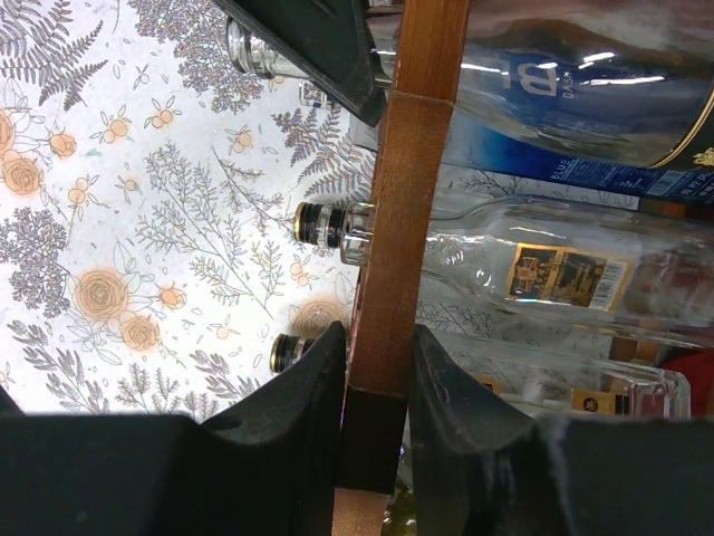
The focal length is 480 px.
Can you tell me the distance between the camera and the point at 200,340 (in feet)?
1.265

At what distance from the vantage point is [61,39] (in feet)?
1.208

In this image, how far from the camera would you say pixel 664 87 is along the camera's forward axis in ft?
0.618

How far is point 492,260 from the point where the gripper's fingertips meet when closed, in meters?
0.118

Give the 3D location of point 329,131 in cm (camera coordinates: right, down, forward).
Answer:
(-2.1, -10.4, 37.2)

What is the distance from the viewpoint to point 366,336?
13.1 cm

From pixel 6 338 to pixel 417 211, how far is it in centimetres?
39.5

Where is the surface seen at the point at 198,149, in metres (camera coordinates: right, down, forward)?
(-0.121, -0.090, 0.373)

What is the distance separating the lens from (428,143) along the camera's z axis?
0.430 ft

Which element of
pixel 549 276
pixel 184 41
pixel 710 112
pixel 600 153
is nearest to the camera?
pixel 710 112

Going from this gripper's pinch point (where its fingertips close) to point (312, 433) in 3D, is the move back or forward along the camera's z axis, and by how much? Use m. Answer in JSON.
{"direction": "back", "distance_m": 0.066}

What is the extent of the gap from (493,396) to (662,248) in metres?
0.195

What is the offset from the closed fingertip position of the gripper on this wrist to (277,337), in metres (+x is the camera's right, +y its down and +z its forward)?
(-0.067, 0.033, 0.221)

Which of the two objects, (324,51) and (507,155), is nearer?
(324,51)

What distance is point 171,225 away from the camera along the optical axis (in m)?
0.378

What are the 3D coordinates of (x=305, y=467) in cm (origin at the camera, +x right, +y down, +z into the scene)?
(-0.8, 3.0, 7.3)

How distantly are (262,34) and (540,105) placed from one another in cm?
12.0

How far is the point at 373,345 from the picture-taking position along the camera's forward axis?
13.1 cm

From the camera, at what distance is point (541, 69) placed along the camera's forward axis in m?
0.200

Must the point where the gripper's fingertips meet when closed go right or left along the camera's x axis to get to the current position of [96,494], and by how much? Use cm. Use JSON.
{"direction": "left", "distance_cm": 2.3}

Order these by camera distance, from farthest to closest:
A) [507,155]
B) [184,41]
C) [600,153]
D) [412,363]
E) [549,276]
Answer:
[184,41], [507,155], [549,276], [600,153], [412,363]

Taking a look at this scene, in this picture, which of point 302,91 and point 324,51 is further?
point 302,91

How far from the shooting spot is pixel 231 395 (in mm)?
389

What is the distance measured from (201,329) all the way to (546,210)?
0.271 meters

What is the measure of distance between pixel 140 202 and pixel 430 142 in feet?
1.014

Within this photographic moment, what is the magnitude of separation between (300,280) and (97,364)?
175 millimetres

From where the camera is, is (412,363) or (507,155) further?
(507,155)
